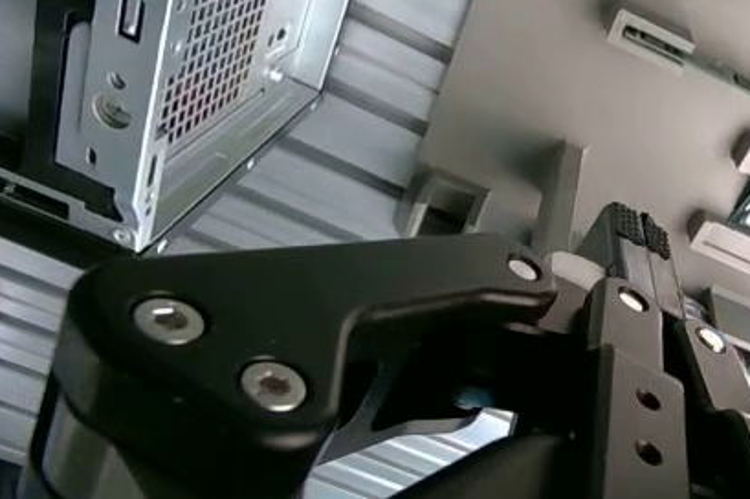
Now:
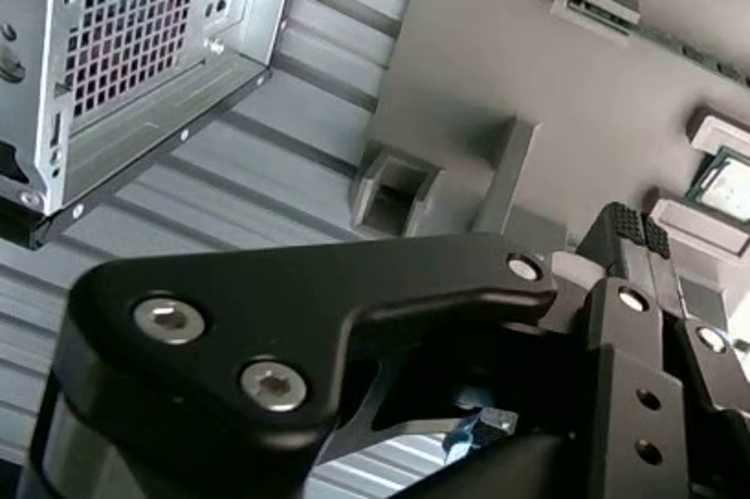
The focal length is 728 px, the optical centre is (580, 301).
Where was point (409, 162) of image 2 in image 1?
[458, 184]
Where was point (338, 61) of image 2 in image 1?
[389, 86]
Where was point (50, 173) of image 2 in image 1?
[144, 211]
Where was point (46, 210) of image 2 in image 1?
[137, 246]
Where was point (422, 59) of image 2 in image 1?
[474, 85]
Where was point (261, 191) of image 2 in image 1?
[308, 212]
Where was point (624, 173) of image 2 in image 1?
[670, 196]
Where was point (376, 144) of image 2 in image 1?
[425, 166]
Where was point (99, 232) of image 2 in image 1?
hidden
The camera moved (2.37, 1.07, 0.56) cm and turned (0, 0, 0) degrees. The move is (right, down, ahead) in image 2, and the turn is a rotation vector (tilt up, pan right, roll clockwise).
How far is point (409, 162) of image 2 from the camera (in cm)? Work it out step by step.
Same point in image 1: (458, 184)
Lens distortion: small
Without the rotation = (458, 184) rotated by (0, 0, 0) degrees = (458, 184)
Parallax in x = 458 - 409 = 49 px
Pixels from centre = 458 - 580 = -122 px
Depth = (focal length * move right - pixels from centre * move ahead) / parallax = (728 * 2.37 - (-122) * 0.56) / 49 = (1725.36 - (-68.32)) / 49 = 1793.68 / 49 = 36.6 cm
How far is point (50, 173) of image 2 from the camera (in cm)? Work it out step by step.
Same point in image 1: (144, 211)
Lens distortion: too large to triangulate
Depth: about 20.4 cm
